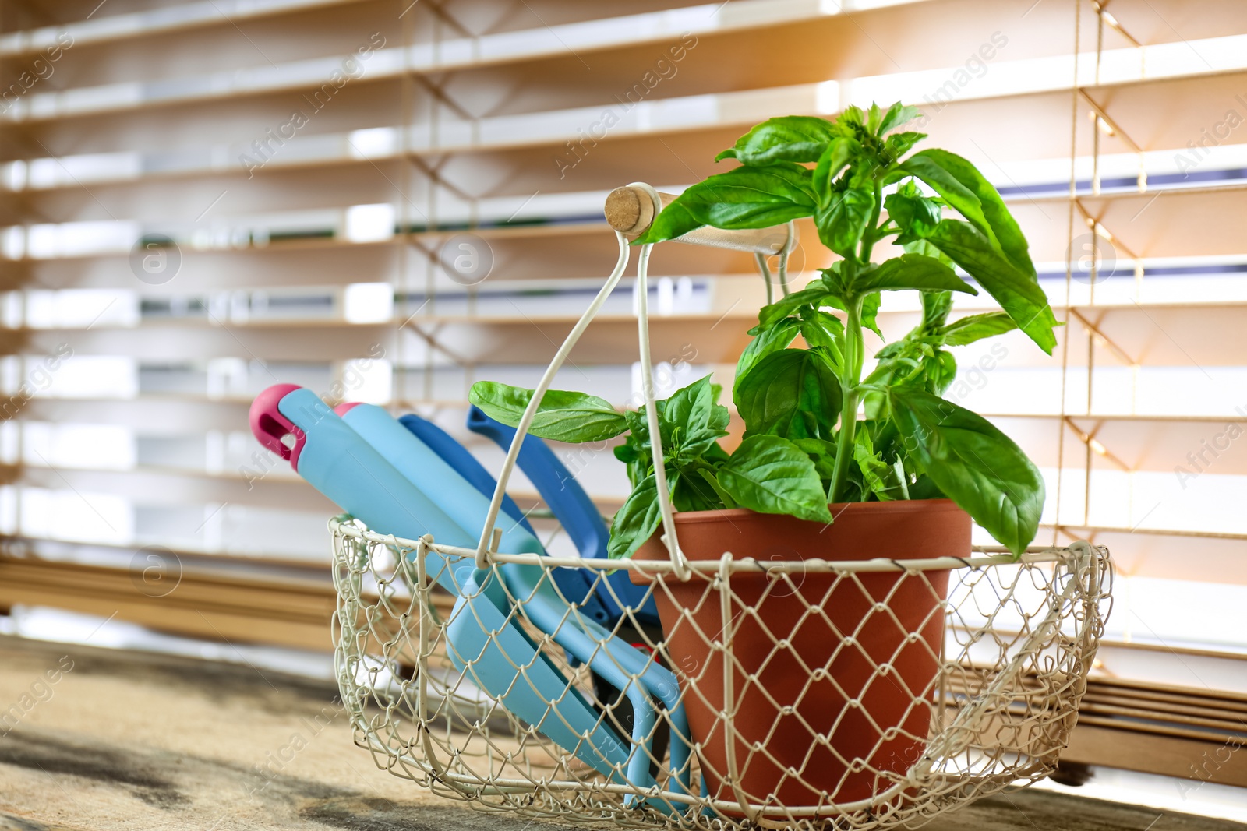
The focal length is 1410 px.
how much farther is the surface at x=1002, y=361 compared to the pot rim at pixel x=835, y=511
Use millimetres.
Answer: The extra depth of the surface at x=1002, y=361 over the pot rim at pixel x=835, y=511 is 287 mm.
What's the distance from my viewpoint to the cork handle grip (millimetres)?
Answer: The cork handle grip has a depth from the camera of 561 mm.
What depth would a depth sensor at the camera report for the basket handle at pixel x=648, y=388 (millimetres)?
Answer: The picture puts the basket handle at pixel x=648, y=388 at a depth of 556 mm.
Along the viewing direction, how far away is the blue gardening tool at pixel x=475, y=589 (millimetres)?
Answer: The range from the camera to the blue gardening tool at pixel x=475, y=589 is 625 mm.
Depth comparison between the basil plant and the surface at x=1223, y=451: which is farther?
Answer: From the camera's viewpoint, the farther of the basil plant and the surface at x=1223, y=451 is the surface at x=1223, y=451.
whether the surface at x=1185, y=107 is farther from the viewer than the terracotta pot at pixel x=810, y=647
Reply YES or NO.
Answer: YES.
